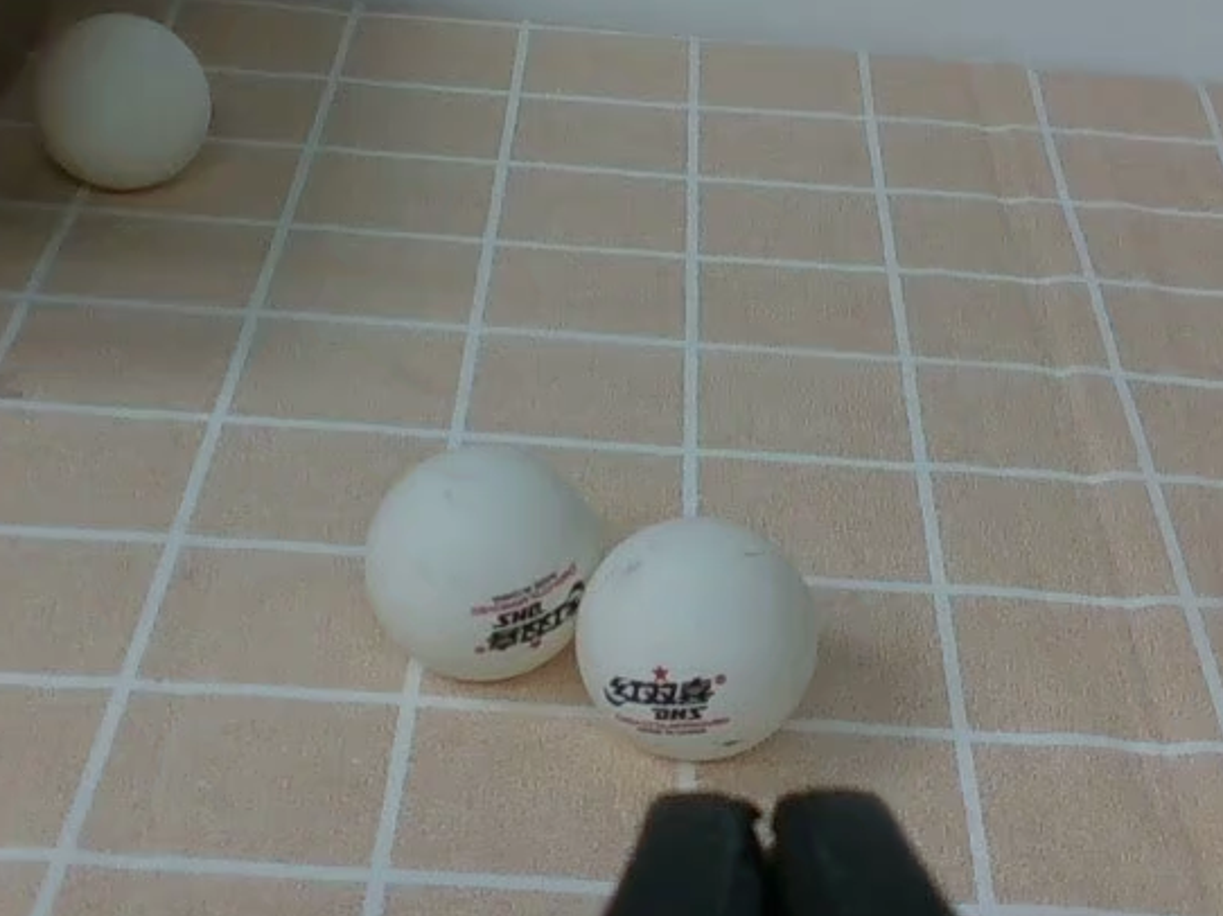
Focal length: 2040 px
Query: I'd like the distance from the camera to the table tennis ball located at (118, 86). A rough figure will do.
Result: 462 mm.
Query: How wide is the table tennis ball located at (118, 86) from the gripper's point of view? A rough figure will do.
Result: 38 mm.
